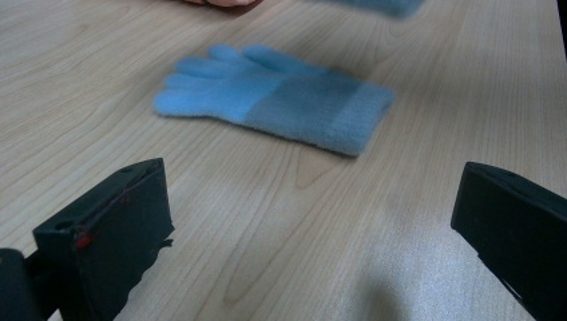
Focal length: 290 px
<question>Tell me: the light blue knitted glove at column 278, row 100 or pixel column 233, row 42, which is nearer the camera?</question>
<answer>Should be the light blue knitted glove at column 278, row 100.</answer>
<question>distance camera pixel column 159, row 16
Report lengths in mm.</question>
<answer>Maybe 249 mm.</answer>
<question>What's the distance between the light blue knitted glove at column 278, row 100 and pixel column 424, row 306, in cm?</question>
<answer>Close to 11.7 cm.</answer>
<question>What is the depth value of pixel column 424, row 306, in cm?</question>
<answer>About 10.8 cm.</answer>
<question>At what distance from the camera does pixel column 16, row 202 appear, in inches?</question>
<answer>Somewhere near 5.1 in.</answer>
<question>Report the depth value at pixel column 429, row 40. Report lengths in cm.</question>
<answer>Depth: 23.7 cm.</answer>
